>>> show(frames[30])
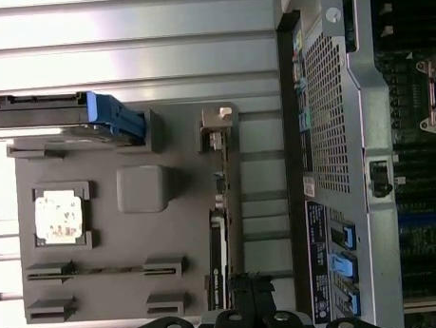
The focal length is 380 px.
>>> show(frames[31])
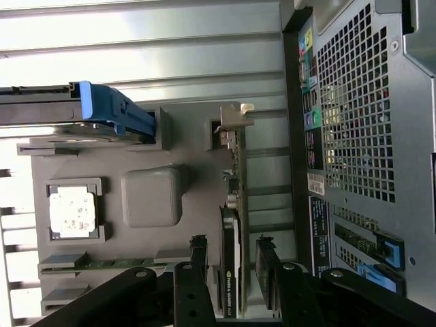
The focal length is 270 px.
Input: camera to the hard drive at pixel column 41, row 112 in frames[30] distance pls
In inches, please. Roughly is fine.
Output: Roughly 9 in.
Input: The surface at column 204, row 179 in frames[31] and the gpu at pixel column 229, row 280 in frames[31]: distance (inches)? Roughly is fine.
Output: Roughly 4 in.
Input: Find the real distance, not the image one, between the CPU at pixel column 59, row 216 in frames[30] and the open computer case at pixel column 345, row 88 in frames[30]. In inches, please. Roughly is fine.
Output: Roughly 11 in.
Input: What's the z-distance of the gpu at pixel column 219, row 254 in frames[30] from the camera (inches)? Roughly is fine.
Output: Roughly 11 in.
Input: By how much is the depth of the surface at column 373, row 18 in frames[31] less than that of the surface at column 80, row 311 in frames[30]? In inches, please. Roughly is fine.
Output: 9 in.
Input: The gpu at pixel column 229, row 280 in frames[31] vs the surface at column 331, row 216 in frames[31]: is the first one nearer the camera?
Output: Yep.
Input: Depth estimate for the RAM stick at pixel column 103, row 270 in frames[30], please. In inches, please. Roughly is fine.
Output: Roughly 14 in.
